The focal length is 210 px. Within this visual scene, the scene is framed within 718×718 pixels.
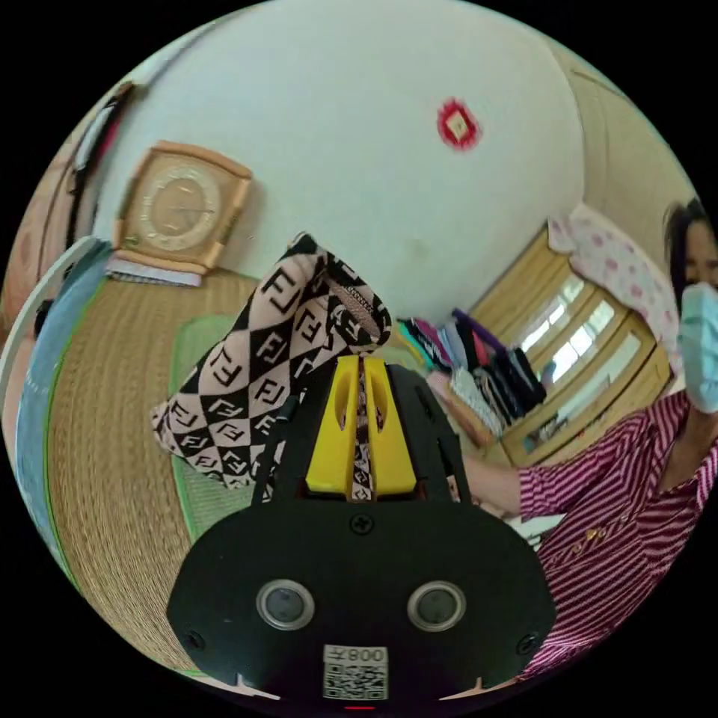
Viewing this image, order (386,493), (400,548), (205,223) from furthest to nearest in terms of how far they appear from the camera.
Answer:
(205,223) → (386,493) → (400,548)

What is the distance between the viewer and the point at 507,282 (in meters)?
1.755

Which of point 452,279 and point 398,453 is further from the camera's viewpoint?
point 452,279

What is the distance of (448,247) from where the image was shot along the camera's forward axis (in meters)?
1.181

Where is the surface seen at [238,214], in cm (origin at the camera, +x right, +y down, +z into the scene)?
(-41.3, -50.3, 51.8)

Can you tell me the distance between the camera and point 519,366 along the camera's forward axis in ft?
4.190

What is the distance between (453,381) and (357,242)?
85.9 centimetres

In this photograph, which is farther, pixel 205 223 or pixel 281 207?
pixel 281 207

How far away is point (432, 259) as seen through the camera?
47.90 inches

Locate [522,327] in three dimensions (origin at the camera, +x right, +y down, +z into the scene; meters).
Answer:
(1.520, -0.369, 1.665)

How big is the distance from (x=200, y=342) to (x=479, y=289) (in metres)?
2.127

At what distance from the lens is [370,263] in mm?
1033

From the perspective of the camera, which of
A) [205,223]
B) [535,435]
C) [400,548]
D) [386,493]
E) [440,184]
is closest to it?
[400,548]

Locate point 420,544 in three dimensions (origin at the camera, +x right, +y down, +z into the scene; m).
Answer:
(0.015, 0.046, 0.042)

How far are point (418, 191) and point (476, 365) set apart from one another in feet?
4.014

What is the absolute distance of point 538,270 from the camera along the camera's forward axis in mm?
1540

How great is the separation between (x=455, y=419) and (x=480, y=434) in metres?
0.155

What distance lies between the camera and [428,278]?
4.393 feet

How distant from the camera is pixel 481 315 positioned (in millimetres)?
1926

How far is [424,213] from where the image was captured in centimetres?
91.4

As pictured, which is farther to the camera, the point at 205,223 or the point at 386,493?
the point at 205,223

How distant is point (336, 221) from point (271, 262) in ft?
1.076

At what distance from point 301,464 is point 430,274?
1.484m
